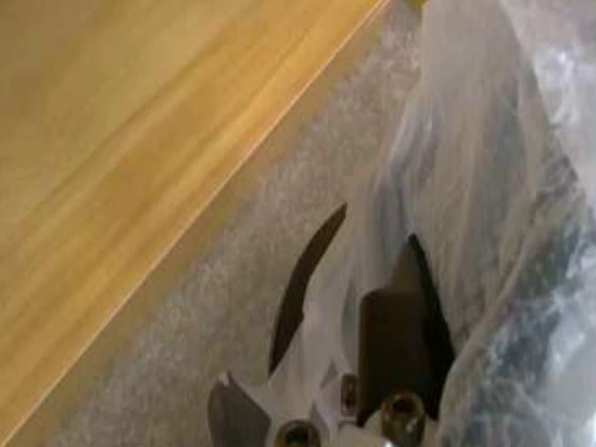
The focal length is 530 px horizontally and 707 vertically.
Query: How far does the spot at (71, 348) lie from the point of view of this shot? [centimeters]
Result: 31.3 centimeters
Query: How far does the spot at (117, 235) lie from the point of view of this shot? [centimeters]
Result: 33.7 centimeters
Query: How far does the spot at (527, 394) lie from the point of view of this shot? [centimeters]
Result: 8.4 centimeters
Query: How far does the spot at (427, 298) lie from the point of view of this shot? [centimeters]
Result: 12.2 centimeters
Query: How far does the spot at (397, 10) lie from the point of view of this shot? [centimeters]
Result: 57.1 centimeters
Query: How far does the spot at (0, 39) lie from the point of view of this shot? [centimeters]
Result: 35.0 centimeters
